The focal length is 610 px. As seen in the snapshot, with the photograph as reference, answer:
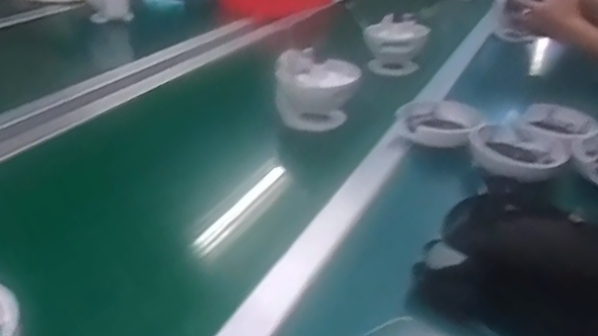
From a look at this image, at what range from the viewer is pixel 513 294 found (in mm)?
526

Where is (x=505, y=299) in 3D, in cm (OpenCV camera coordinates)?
(17.9, 11.4, 52.7)

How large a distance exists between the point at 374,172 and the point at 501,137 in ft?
0.661

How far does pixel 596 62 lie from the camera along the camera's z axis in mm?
1182

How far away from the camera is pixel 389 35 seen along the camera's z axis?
113.5 cm

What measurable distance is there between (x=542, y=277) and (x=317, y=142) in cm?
54.4

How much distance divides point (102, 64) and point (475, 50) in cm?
91.2

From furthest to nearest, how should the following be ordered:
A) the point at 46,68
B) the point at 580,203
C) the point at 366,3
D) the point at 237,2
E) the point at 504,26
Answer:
the point at 366,3 > the point at 237,2 > the point at 504,26 > the point at 46,68 > the point at 580,203

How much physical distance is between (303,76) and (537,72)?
71.7cm

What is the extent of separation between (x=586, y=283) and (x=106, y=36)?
1.159 meters

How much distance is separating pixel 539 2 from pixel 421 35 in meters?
0.312

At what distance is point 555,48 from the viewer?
1.248 metres

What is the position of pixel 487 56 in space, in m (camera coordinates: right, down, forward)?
(0.469, -0.276, 1.507)

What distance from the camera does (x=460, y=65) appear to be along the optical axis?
1637mm

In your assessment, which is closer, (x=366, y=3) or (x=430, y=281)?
(x=430, y=281)

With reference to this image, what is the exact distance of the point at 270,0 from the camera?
1737 mm

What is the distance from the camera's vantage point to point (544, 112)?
0.871 metres

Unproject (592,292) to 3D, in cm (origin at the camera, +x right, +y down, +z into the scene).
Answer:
(24.4, 10.3, 50.5)

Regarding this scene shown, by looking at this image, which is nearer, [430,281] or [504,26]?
[430,281]

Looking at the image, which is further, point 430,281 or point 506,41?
point 506,41

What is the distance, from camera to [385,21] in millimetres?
1176

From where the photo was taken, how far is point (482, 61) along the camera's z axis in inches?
60.89

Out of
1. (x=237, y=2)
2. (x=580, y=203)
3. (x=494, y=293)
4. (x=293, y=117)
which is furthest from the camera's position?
(x=237, y=2)
